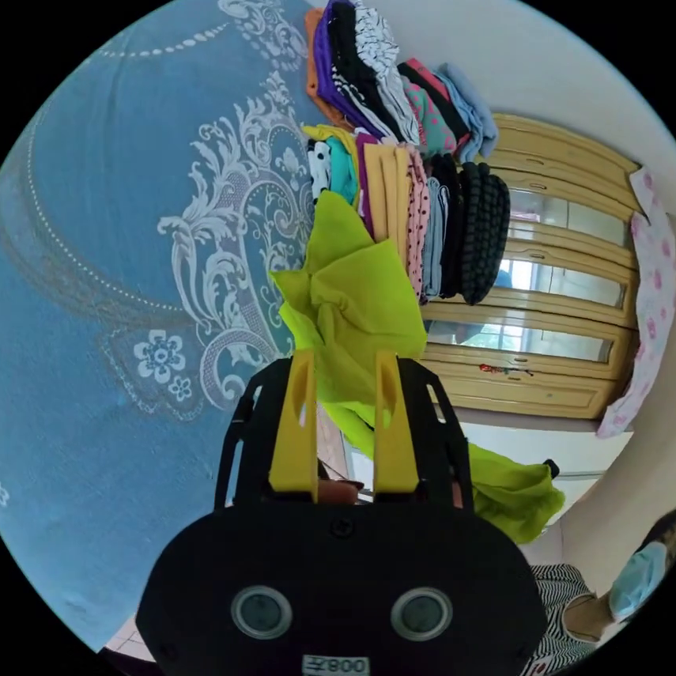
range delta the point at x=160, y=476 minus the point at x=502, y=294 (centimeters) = -95.9
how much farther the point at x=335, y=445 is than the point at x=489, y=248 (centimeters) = 167.6
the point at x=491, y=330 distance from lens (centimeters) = 122.4
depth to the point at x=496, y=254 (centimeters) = 55.0
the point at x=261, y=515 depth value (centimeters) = 4.4
